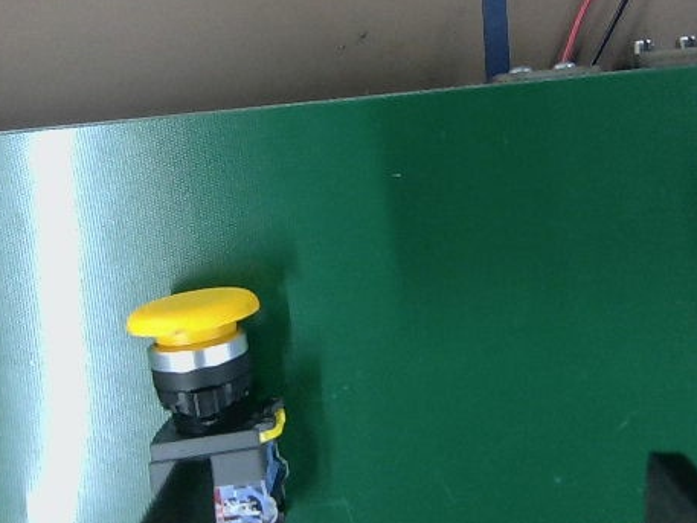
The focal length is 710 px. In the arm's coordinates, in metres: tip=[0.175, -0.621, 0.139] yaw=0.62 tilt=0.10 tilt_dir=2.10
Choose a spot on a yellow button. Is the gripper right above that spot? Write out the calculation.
Yellow button: pixel (211, 417)
Going straight down, the gripper lands at: (408, 388)
Gap right in the image ~ -0.061 m
Gap up in the image ~ -0.003 m
Image right, in the arm's axes = (cos(yaw), sin(yaw)) = (cos(0.62), sin(0.62)) = (0.814, 0.581)
Image up, in the arm's axes = (-sin(yaw), cos(yaw)) = (-0.581, 0.814)
Move = gap right * image right + gap up * image up = -0.061 * (0.814, 0.581) + (-0.003) * (-0.581, 0.814) = (-0.048, -0.038) m
Target = tip + move = (0.175, -0.621) + (-0.048, -0.038) = (0.127, -0.659) m
Length of the move = sqrt((-0.048)**2 + (-0.038)**2) = 0.061 m
Lined up (within 0.02 m)? 0.061 >= 0.02, so no
